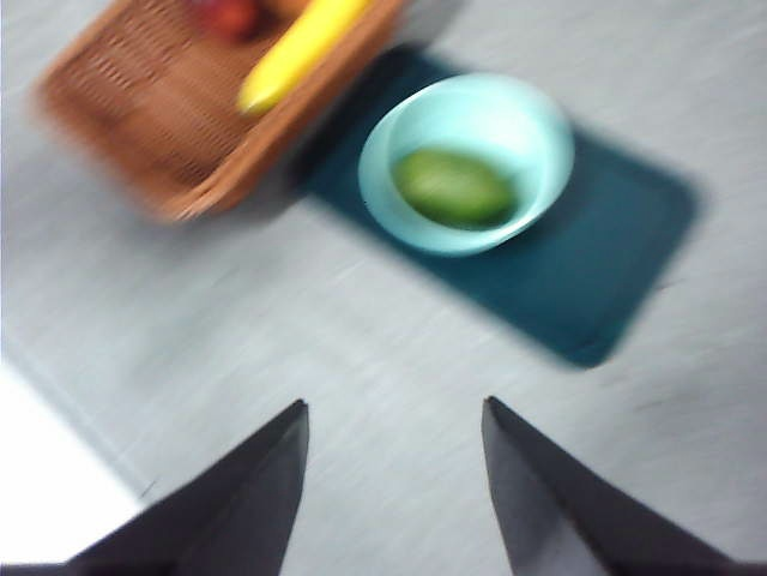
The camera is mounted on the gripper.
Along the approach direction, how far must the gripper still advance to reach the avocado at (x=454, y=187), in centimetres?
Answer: About 24.1 centimetres.
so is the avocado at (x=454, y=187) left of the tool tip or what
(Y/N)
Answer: N.
